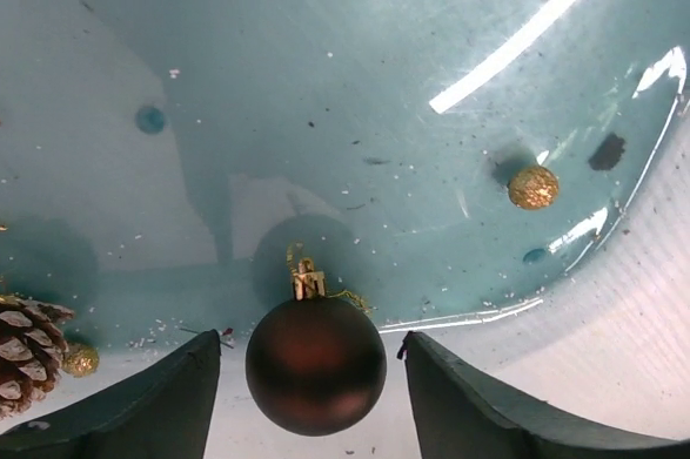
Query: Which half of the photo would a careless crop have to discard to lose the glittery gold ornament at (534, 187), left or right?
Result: right
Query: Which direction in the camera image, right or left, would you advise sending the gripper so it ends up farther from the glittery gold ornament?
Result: left
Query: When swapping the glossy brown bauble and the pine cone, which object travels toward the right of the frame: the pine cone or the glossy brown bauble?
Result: the pine cone
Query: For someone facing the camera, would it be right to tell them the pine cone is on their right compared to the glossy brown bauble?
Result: yes
